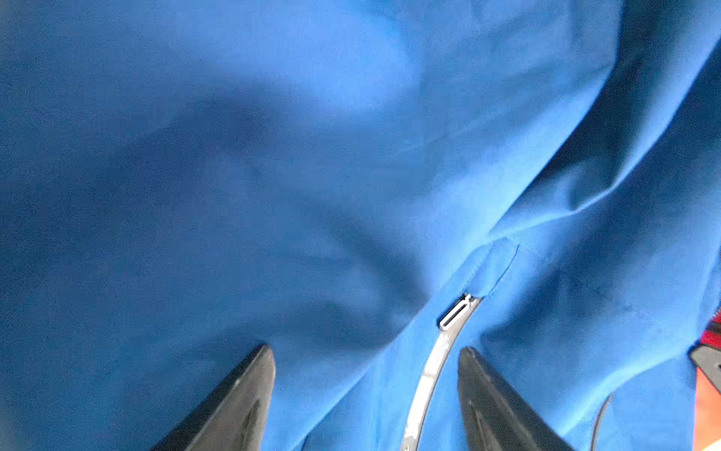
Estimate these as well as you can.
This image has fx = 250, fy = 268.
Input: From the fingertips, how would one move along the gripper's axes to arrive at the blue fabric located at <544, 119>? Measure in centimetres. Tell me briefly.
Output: Estimate: 6.1cm to the right, 7.8cm up and 2.8cm forward.
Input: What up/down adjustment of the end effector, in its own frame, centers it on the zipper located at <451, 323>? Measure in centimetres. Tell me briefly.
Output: It's 3.6cm down.
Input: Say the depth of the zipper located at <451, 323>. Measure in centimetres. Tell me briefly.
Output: Approximately 15.5cm.
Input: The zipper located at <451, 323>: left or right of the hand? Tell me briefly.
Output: Right, that's it.
